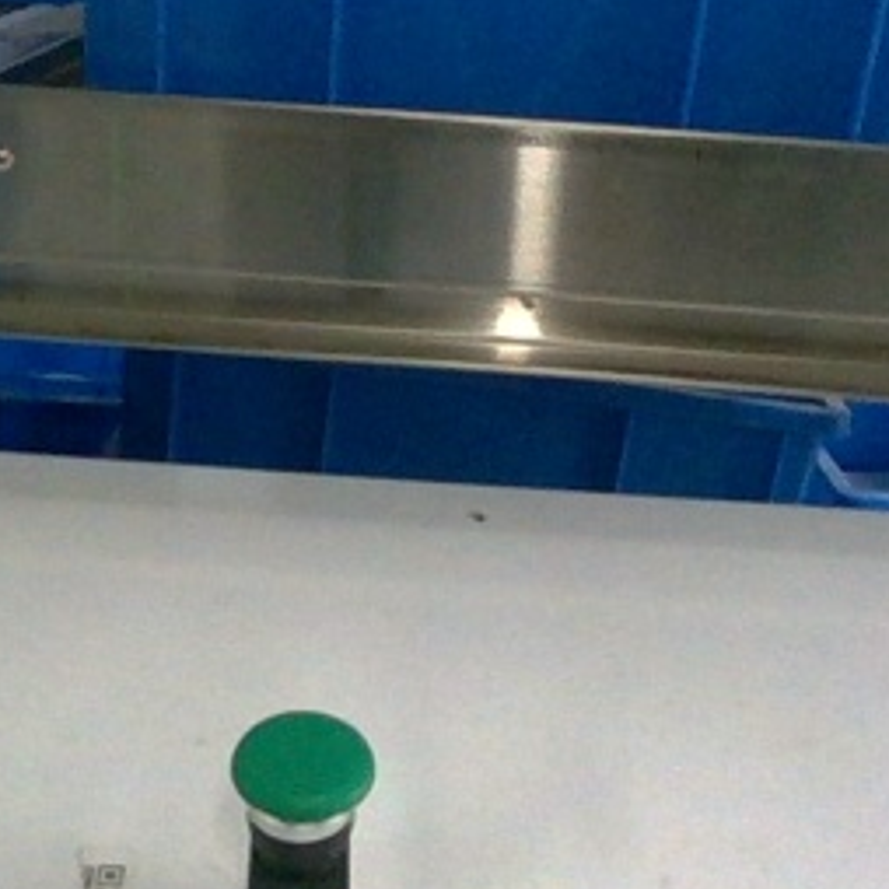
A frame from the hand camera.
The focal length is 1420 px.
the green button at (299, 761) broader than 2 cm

Yep.

